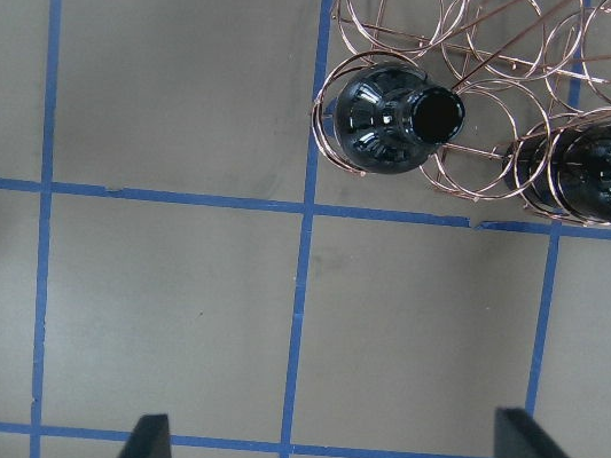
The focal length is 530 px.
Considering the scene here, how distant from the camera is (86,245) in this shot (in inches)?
19.44

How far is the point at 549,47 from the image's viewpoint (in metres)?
0.493

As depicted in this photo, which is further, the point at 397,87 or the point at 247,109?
the point at 247,109

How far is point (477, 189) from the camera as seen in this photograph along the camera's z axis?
0.504 m

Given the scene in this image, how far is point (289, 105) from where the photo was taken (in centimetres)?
48.7

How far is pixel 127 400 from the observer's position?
1.681 feet

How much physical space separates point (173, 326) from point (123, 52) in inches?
10.16

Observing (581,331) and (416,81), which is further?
(581,331)

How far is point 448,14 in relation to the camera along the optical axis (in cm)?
48.0

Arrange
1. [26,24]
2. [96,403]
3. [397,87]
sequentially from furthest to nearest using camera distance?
[96,403] → [26,24] → [397,87]

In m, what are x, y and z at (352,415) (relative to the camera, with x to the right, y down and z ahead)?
(0.046, 0.182, 0.523)

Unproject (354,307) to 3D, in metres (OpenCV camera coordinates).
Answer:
(0.047, 0.075, 0.511)

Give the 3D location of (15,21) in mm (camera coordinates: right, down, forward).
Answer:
(-260, -186, 467)

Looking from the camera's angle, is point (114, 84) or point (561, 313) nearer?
point (114, 84)

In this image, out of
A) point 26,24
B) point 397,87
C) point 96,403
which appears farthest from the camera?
point 96,403

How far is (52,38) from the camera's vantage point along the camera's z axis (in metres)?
0.471

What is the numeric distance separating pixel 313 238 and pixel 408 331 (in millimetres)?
129

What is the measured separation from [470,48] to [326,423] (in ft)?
1.242

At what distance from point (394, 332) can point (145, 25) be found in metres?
0.366

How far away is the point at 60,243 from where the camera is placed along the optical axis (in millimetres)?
492

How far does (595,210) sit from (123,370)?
426 millimetres

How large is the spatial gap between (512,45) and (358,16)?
145 mm

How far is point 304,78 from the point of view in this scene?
48.5cm
